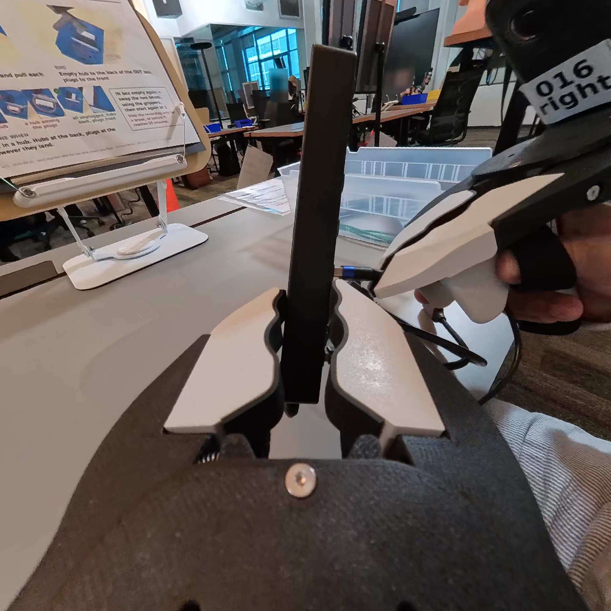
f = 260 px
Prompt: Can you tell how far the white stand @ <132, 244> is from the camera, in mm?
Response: 480 mm.

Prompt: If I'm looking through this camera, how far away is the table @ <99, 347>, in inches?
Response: About 11.2 in.

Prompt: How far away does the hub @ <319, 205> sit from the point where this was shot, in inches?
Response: I'd say 4.8 in.

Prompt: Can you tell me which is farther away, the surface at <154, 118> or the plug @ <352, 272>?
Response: The more distant is the surface at <154, 118>.

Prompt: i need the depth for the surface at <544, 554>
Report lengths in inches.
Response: The camera is 1.7 in from the surface at <544, 554>.

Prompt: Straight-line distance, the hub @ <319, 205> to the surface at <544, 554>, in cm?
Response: Estimated: 12.4 cm.

